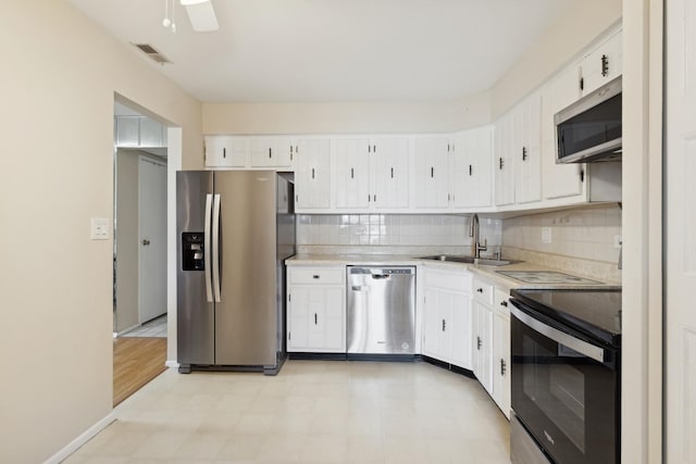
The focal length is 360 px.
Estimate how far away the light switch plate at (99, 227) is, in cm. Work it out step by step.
Opposite edges: (100, 217), (100, 240)
Real span ~ 13.5 cm
Span in the image = 240 - 217 = 23 px
Depth = focal length * real span / span in the image = 360 * 13.5 / 23 = 211.3 cm
